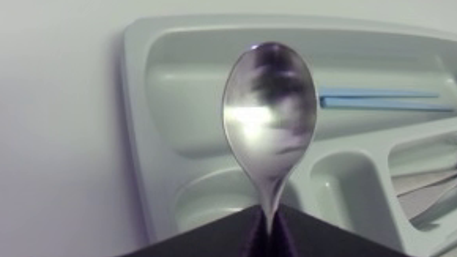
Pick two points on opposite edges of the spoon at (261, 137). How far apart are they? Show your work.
True span ≈ 2.5 cm
Edge pixels: (226, 137), (312, 137)
Span in the image = 312 - 226 = 86 px
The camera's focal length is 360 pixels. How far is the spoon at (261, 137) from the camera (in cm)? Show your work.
Depth = focal length × true span / span in the image = 360 × 2.5 / 86 = 10.5 cm
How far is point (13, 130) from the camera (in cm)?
14.9
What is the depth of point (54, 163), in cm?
15.4
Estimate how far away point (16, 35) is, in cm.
17.0
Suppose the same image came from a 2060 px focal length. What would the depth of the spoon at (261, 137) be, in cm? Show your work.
Depth = focal length × true span / span in the image = 2060 × 2.5 / 86 = 59.9 cm
